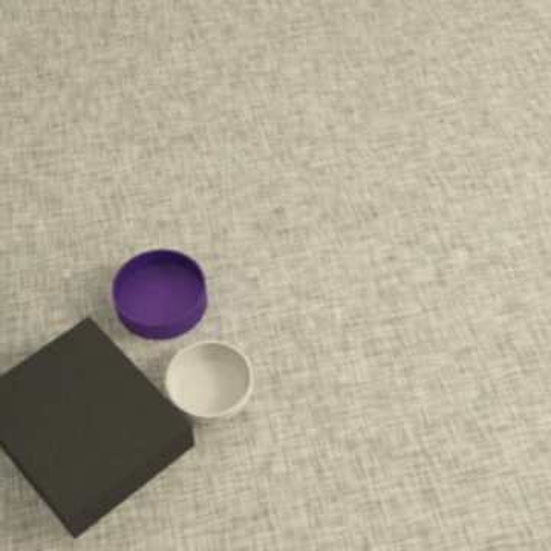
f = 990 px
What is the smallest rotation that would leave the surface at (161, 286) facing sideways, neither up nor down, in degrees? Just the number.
90
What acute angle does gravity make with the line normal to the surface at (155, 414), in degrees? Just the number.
0
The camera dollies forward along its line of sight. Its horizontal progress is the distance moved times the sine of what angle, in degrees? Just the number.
36
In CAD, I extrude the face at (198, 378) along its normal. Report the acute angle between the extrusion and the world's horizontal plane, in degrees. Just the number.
90
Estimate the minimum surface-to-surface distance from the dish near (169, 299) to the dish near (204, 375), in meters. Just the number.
0.020
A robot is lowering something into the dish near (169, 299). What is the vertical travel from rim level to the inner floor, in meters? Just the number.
0.015
